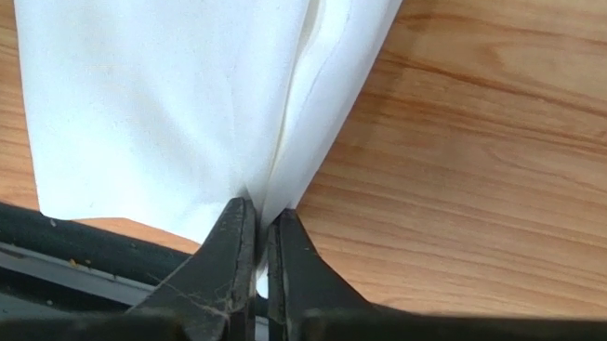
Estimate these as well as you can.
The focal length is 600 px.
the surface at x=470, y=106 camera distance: 12.9 cm.
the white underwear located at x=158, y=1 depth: 12.8 cm.
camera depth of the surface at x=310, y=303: 8.6 cm.
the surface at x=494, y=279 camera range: 15.1 cm.
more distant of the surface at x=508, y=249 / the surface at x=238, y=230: The surface at x=508, y=249.
